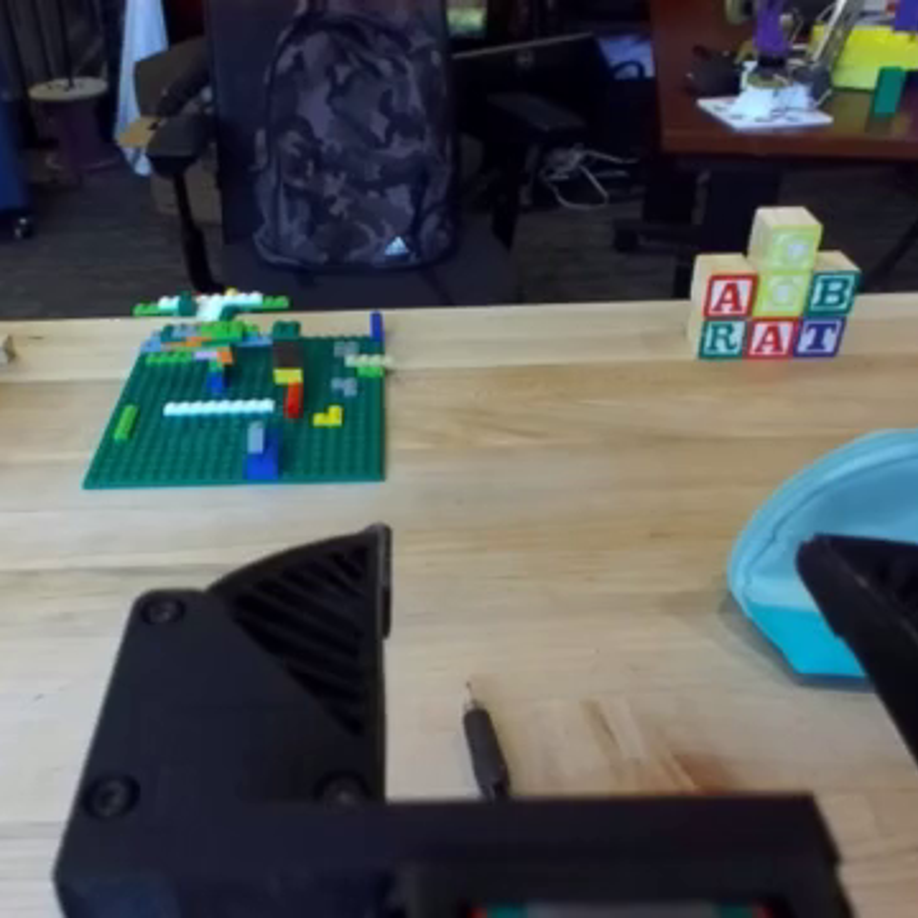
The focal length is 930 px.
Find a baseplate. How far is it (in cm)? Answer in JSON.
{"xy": [182, 450], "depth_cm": 51.8}
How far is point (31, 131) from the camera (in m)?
3.89
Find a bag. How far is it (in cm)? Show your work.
Pixel: (358, 161)
Edges: (258, 135), (450, 135)
Apparent size = 450 − 258 = 192 px
Physical size ≈ 34.2 cm
Depth = focal length × physical size / apparent size = 930 × 34.2 / 192 = 165.7 cm
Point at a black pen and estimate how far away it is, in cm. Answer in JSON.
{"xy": [488, 756], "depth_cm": 34.1}
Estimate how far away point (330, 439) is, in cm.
52.1
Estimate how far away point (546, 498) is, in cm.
47.8
